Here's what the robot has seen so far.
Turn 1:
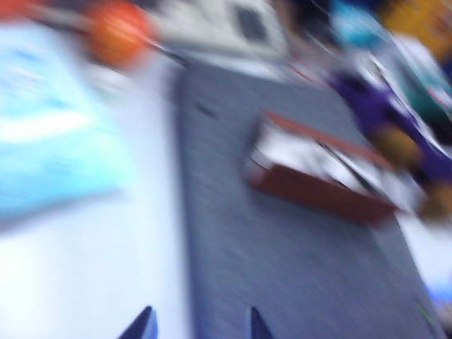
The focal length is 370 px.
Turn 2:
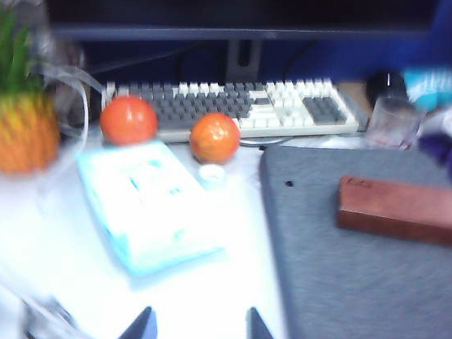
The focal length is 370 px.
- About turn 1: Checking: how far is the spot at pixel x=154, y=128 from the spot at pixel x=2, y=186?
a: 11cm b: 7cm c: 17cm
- c: 17cm
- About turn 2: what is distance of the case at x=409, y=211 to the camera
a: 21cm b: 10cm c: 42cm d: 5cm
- c: 42cm
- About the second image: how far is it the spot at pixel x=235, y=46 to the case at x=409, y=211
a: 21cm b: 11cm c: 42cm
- c: 42cm
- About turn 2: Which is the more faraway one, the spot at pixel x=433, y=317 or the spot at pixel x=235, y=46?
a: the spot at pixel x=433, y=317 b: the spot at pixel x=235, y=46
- b: the spot at pixel x=235, y=46
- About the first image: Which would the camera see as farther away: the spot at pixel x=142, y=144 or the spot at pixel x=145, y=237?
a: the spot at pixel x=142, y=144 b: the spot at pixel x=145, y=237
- a: the spot at pixel x=142, y=144
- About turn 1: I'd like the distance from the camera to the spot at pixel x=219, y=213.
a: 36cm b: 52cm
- a: 36cm
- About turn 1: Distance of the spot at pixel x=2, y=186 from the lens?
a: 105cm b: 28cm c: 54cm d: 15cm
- b: 28cm
